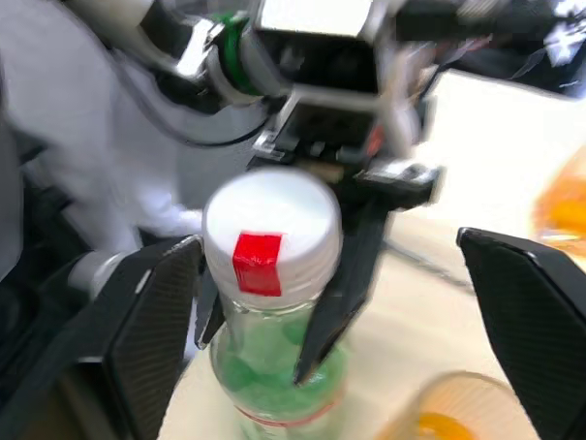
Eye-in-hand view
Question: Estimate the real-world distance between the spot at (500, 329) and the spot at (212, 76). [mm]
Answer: 294 millimetres

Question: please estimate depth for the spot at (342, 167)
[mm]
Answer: 151 millimetres

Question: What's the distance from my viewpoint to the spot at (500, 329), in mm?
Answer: 82 millimetres

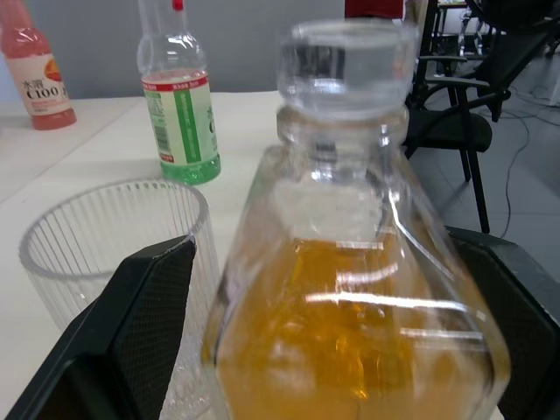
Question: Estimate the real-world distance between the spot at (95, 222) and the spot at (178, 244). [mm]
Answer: 88 millimetres

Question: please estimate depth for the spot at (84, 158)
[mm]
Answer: 423 millimetres

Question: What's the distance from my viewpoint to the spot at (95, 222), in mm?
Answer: 156 millimetres

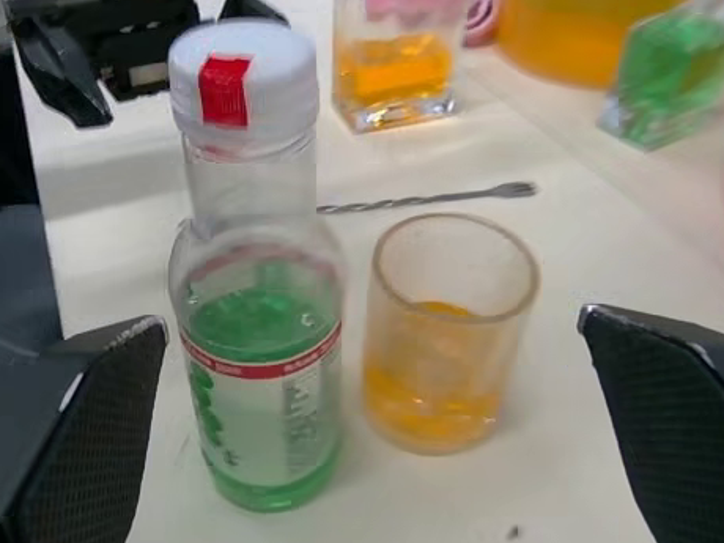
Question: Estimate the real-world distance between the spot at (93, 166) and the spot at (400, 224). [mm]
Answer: 277 millimetres

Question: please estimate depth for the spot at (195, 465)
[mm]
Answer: 276 millimetres

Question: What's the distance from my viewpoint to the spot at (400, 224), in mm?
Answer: 269 millimetres

